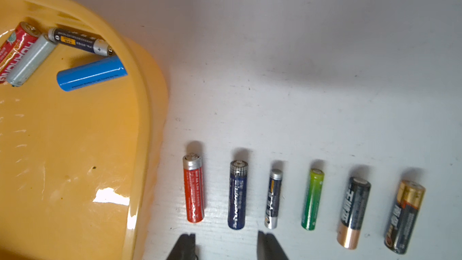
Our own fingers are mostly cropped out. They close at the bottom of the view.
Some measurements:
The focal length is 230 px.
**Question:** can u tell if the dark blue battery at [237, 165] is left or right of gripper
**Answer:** right

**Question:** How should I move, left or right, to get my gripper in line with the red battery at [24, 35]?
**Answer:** left

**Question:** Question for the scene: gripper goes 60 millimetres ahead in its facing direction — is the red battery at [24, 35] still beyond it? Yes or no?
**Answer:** Yes.

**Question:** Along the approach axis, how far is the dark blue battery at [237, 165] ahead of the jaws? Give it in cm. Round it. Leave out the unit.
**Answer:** 7

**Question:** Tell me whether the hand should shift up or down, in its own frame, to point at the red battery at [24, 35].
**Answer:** up

